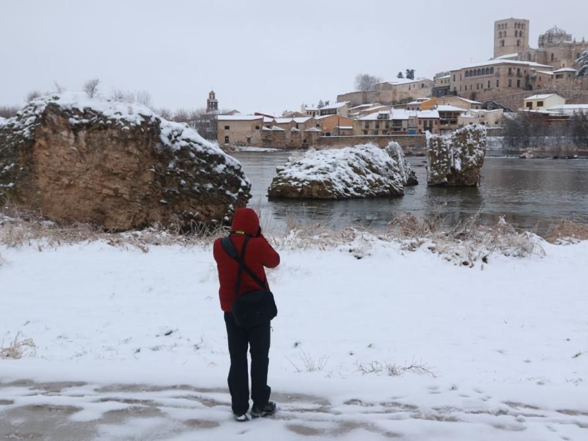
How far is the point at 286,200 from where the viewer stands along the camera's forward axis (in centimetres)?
2509

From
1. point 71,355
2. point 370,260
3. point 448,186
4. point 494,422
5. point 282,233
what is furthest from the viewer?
point 448,186

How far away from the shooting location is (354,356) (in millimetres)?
5362

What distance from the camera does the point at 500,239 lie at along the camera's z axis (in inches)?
372

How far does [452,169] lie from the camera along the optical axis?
103 feet

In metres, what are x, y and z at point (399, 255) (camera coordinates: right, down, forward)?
(1.74, 0.58, 9.10)

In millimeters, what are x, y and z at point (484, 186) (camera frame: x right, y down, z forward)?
(10847, -1958, 31457)

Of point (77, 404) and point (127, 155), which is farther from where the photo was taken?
point (127, 155)

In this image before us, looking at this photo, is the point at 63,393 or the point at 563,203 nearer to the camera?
the point at 63,393

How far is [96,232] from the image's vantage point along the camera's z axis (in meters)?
11.3

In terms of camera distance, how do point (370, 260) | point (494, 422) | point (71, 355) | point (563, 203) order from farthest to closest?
1. point (563, 203)
2. point (370, 260)
3. point (71, 355)
4. point (494, 422)

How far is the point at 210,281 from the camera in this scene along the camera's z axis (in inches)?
303

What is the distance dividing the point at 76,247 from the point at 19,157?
15.5ft

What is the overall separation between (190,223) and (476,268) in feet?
24.0

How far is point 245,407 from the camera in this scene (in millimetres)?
3950

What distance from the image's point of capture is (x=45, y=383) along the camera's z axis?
4547 millimetres

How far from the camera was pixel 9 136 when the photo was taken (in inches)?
525

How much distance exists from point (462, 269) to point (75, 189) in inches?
348

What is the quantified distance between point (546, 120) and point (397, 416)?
8147 centimetres

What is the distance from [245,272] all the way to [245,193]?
432 inches

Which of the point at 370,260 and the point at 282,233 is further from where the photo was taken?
the point at 282,233

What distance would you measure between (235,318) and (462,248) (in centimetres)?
622

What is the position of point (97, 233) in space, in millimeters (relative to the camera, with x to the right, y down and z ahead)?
(-3920, 251, 11163)
